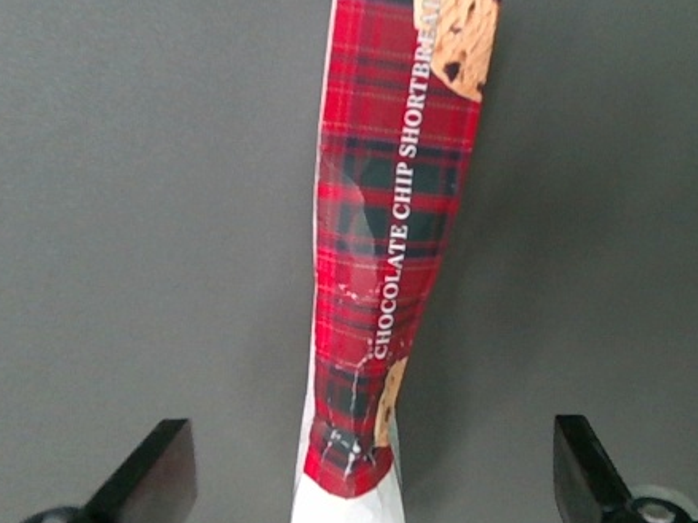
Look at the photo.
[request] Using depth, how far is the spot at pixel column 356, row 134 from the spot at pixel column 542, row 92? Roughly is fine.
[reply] 4 in
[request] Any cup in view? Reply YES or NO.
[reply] NO
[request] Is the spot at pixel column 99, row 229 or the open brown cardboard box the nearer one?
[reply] There isn't an open brown cardboard box in this view.
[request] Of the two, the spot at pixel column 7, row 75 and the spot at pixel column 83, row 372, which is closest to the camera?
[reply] the spot at pixel column 7, row 75
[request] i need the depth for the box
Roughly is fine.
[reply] 7 in
